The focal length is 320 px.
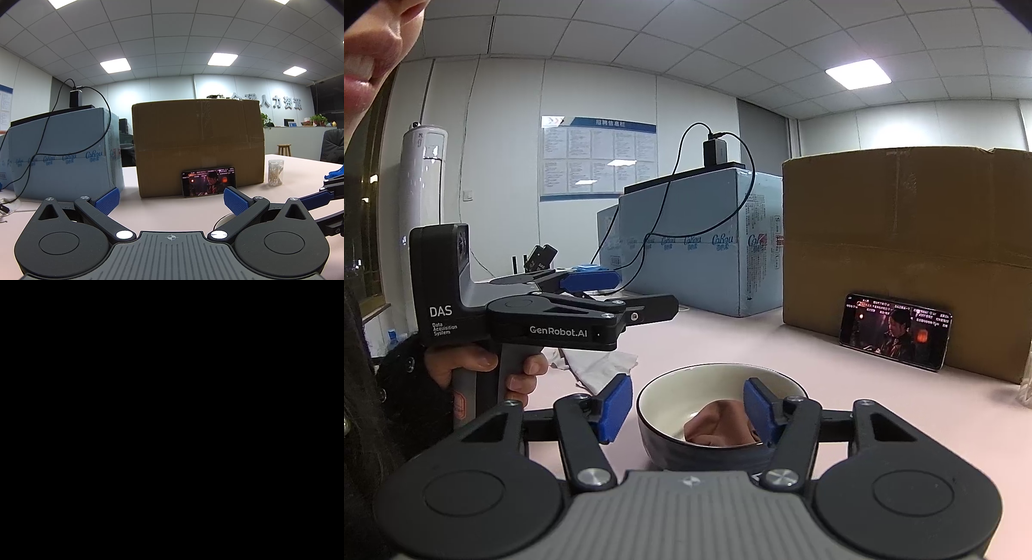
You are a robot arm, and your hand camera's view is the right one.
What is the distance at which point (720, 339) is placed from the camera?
513mm

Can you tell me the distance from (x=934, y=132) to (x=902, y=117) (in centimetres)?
52.7

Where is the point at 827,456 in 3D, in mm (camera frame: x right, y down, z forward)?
(97, 107, 197)

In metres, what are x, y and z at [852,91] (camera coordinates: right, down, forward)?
(2.040, -2.683, 3.014)

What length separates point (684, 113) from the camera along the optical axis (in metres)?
3.263

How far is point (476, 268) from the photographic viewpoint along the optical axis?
2.313 m

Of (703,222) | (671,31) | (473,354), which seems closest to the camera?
(473,354)

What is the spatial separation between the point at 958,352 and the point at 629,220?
0.837 meters

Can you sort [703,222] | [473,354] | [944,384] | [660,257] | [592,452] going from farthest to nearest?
[660,257], [703,222], [944,384], [473,354], [592,452]

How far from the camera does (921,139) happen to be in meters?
2.882

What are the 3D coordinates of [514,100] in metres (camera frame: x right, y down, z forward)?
(-1.611, -1.879, 2.189)

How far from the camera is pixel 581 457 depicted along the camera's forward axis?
6.2cm

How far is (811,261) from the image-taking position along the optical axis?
500 millimetres

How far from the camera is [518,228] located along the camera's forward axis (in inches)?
98.14

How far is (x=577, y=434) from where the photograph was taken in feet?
0.235

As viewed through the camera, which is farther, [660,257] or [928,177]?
[660,257]

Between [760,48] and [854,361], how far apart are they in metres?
3.289

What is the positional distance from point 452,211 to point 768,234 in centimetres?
269.9

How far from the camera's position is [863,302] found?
42.3 centimetres

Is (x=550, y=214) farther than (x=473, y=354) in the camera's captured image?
Yes

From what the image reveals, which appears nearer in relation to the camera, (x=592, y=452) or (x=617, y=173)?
(x=592, y=452)

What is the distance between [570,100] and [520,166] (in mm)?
830

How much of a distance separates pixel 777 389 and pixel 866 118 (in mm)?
4814
